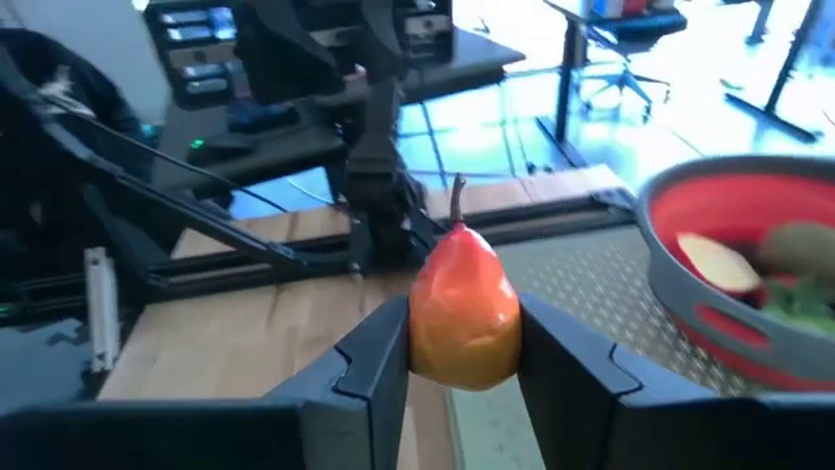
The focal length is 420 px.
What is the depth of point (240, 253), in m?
0.64
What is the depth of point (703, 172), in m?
0.33
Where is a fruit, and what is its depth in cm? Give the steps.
Pixel: (465, 315)
Edges: (413, 284), (507, 281)
Size in pixels = sqrt((507 - 413)**2 + (284 - 281)**2) = 94 px
True size ~ 2.1 cm
Depth = focal length * true size / size in pixels = 420 * 2.1 / 94 = 9.4 cm
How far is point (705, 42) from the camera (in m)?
3.31
